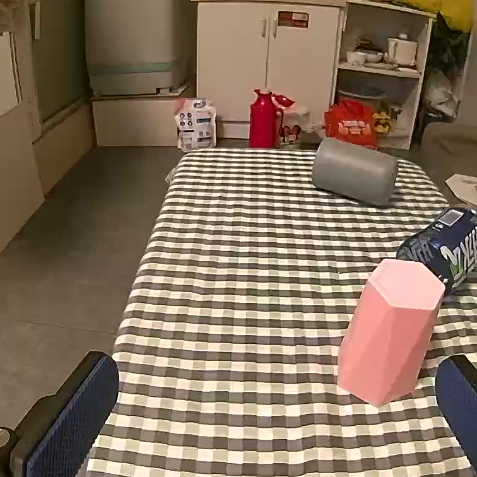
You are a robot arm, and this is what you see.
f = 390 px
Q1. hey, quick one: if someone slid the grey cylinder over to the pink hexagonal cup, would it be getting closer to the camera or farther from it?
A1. closer

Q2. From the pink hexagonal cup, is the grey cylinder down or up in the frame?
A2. up

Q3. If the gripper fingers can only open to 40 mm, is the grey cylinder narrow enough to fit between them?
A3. no

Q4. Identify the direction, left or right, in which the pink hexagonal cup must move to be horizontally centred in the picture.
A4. left

